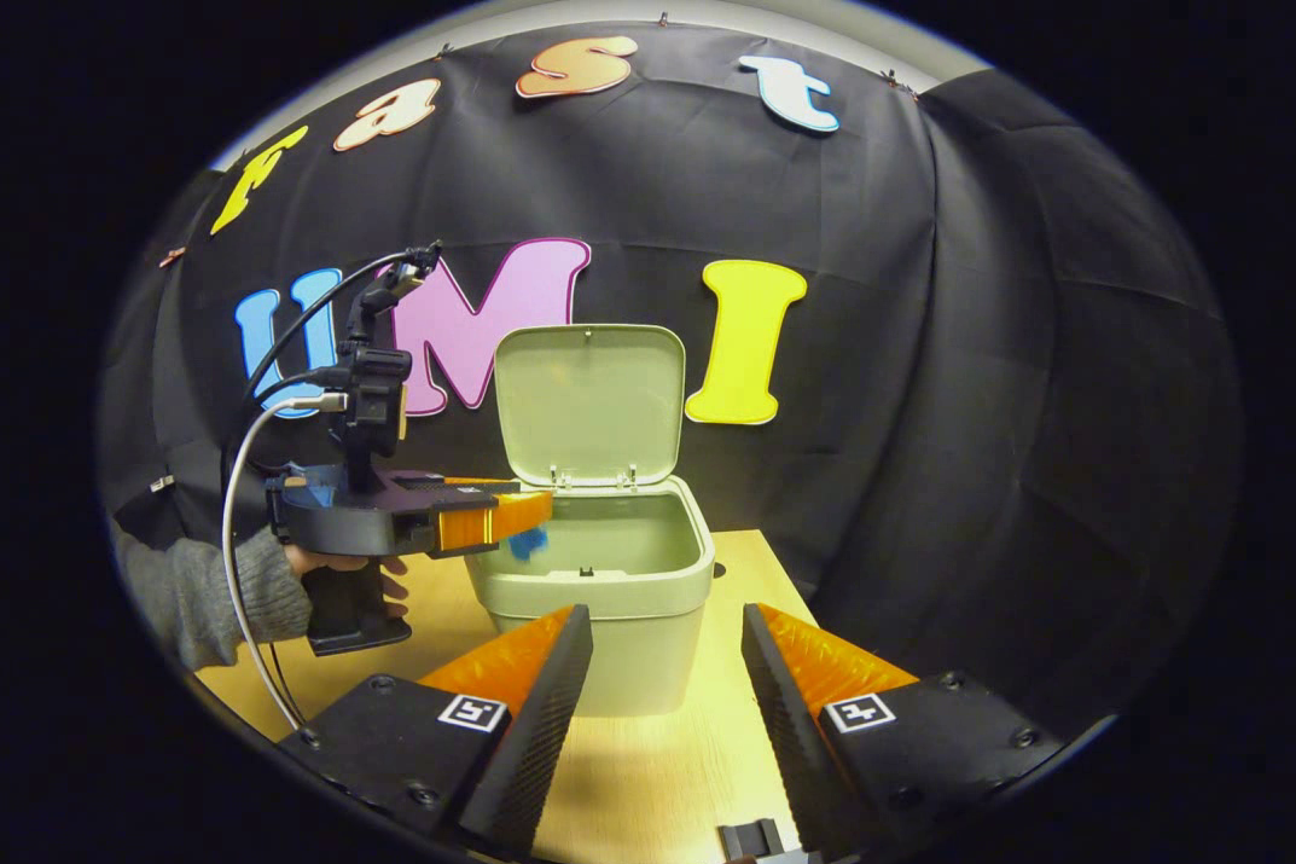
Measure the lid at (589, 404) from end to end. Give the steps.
Actual size ≈ 19.7 cm
Edges: (498, 404), (683, 404)
Apparent size = 683 - 498 = 185 px
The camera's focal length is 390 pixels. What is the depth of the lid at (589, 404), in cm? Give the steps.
Depth = focal length · actual size / apparent size = 390 · 19.7 / 185 = 41.5 cm
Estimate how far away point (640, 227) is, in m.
0.47
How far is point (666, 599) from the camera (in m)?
0.27
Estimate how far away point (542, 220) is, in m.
0.45
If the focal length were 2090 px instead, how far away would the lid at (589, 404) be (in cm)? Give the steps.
Depth = focal length · actual size / apparent size = 2090 · 19.7 / 185 = 222.6 cm
